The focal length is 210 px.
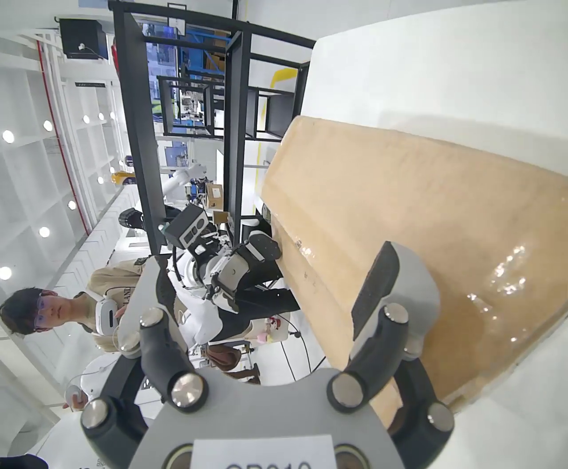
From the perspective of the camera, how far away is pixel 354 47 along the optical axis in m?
0.395

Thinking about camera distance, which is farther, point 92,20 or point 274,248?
point 92,20

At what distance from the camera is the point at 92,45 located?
242.8 cm

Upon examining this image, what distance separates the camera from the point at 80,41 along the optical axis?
2363mm

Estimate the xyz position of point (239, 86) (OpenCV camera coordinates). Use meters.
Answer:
(-0.129, -0.442, 0.641)

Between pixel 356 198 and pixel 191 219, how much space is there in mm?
250

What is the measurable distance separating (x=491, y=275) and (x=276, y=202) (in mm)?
241

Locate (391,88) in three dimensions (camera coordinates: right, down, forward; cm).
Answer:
(17.5, -22.8, 33.0)

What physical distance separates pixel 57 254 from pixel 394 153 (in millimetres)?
5909

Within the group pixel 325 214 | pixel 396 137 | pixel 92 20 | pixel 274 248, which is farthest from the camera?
pixel 92 20

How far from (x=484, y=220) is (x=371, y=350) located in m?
0.080

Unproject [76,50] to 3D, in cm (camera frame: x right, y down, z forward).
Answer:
(-260.0, -229.8, 239.9)

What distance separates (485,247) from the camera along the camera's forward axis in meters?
0.090

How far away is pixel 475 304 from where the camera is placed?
90 millimetres

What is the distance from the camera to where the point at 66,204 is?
166.85 inches

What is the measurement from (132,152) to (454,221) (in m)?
0.808

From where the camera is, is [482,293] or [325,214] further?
[325,214]

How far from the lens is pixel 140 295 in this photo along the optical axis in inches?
3.52

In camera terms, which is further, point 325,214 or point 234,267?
point 234,267

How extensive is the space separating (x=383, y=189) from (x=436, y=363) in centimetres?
10.1

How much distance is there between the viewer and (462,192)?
0.102 meters

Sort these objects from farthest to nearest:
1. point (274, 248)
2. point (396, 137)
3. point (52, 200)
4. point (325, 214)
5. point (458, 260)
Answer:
point (52, 200) → point (274, 248) → point (325, 214) → point (396, 137) → point (458, 260)

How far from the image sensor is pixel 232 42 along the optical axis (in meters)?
0.678
